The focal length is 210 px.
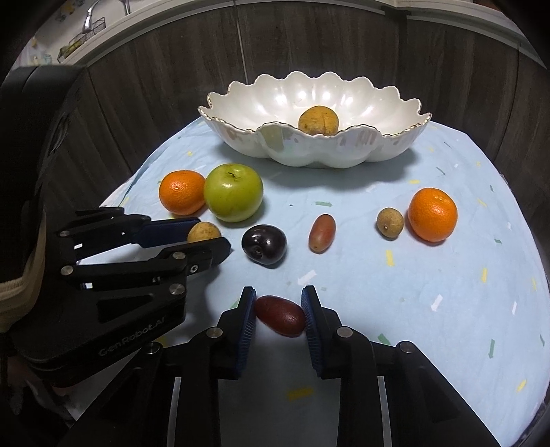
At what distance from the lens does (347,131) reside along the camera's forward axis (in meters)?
0.130

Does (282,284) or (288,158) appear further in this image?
(288,158)

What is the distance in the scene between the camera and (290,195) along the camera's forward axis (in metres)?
0.188

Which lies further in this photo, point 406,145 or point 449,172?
point 449,172

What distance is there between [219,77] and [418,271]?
0.533 m

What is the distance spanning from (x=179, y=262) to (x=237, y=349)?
53 millimetres

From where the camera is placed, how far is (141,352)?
0.197ft

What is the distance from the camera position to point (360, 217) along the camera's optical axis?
164mm

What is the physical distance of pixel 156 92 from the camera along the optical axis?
1.189ft

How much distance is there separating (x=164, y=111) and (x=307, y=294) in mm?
548

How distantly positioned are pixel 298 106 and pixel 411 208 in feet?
0.876

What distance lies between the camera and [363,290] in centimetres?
12.5

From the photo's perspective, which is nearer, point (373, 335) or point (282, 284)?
point (373, 335)

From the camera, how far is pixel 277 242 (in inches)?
5.24

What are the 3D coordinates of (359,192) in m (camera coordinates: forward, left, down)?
(0.183, -0.074, -0.041)

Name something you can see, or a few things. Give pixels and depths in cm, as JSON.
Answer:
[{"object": "dark red oblong fruit", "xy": [280, 315], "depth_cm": 10.6}]

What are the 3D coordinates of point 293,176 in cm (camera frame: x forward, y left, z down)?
(20.5, -1.5, -6.0)

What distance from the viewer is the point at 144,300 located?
0.070 m
